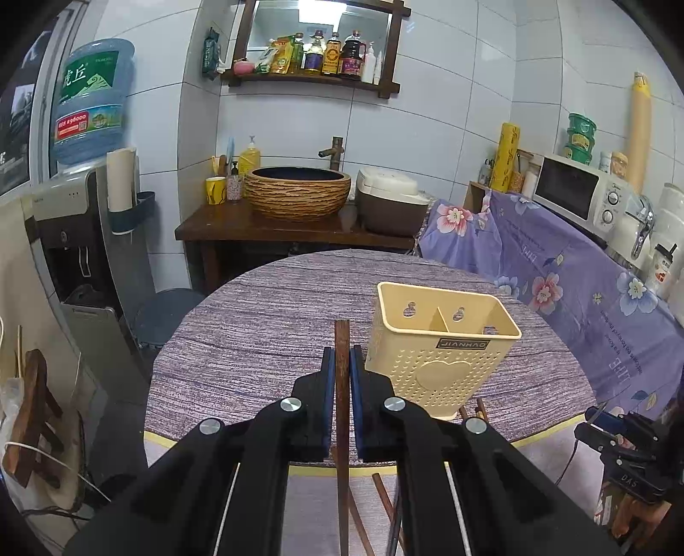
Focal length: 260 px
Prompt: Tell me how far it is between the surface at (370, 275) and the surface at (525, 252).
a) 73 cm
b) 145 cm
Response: a)

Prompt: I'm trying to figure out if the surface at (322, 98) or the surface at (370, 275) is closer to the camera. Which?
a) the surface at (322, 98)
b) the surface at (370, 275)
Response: b)

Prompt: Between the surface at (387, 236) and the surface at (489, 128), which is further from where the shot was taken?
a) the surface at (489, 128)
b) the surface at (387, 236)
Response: a)

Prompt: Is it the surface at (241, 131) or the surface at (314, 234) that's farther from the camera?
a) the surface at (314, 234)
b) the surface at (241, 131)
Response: b)

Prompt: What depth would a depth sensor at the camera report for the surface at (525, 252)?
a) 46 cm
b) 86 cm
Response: b)

